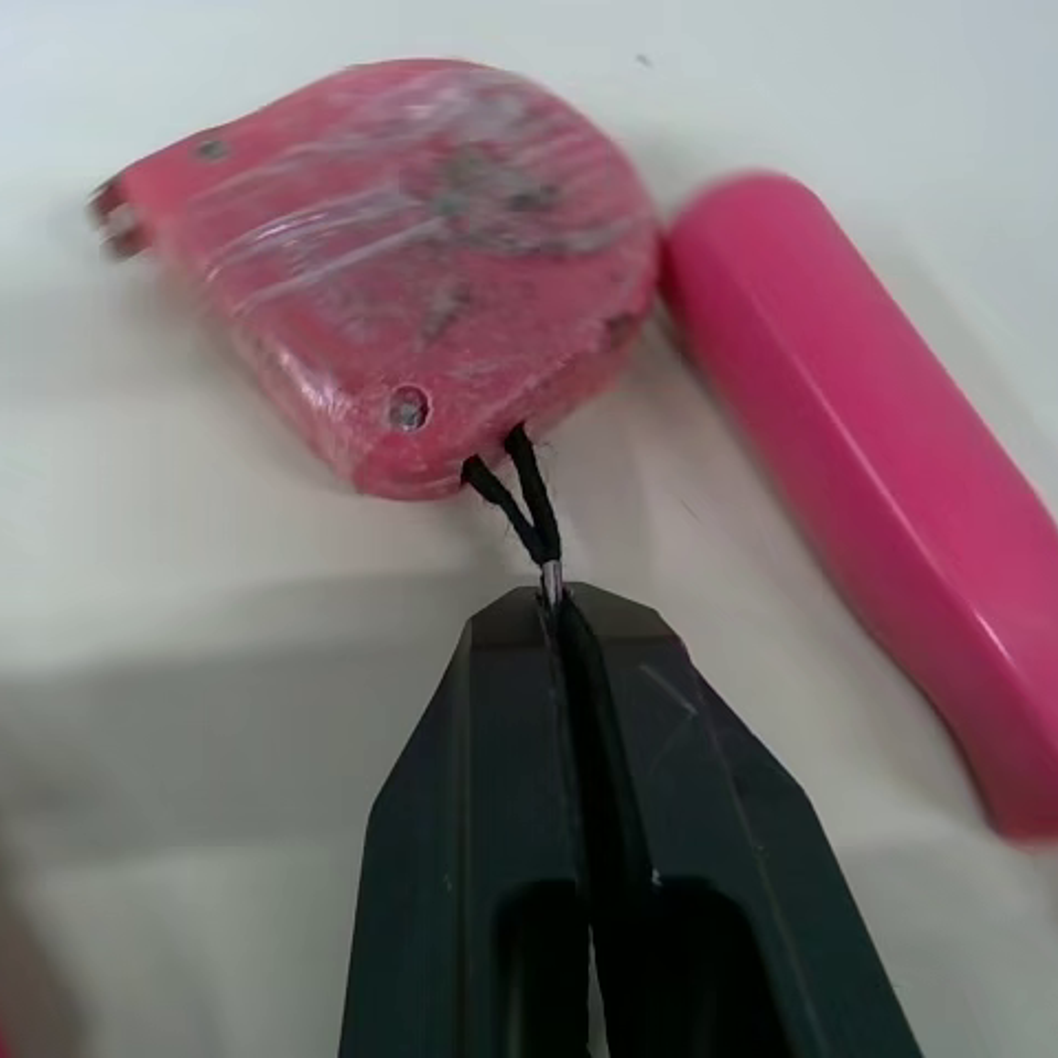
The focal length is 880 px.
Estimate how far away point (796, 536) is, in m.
0.11
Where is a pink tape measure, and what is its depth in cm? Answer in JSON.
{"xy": [406, 263], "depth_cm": 10.1}
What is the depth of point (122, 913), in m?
0.09
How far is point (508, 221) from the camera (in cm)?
10.5
